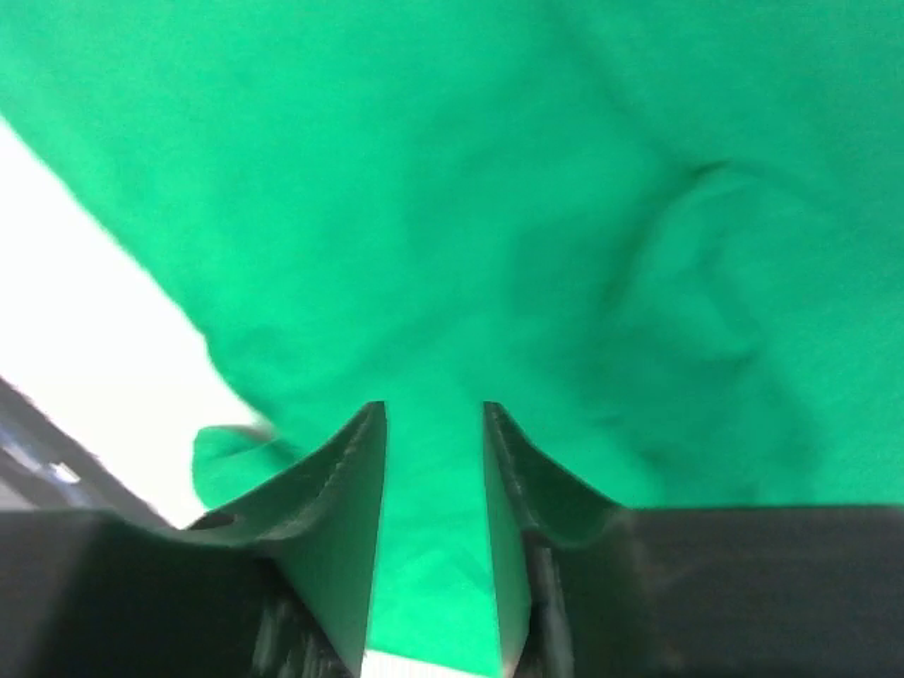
In the direction the gripper is pointing, how far off is the green cloth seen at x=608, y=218? Give it in millimetres. Tell me briefly.
=> 43 millimetres.
What direction, left or right, puts the gripper in line with the green cloth? Tell me briefly.
=> For the green cloth, it's right.
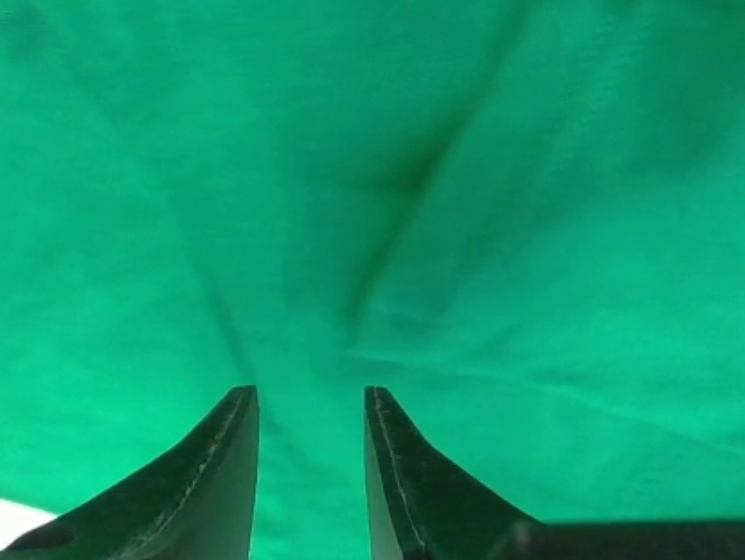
In the direction the gripper is pointing, how far off is the green cloth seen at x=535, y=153? Give it in millimetres. Tell me briefly.
=> 42 millimetres.
What direction, left or right, puts the gripper in line with the green cloth? Tell me briefly.
=> For the green cloth, it's right.
